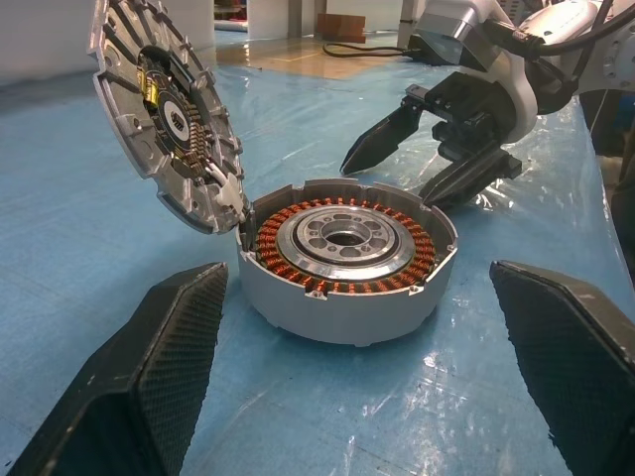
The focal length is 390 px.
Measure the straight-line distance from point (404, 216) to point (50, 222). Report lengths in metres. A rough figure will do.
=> 0.22 m or so.
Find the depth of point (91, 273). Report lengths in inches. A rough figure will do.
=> It's about 8 in away.
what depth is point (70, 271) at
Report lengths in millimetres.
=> It's roughly 204 mm from the lens.
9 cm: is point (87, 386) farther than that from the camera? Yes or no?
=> no
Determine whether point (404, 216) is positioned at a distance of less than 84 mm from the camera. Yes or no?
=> no
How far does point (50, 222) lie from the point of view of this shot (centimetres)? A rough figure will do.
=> Somewhere near 25 cm.
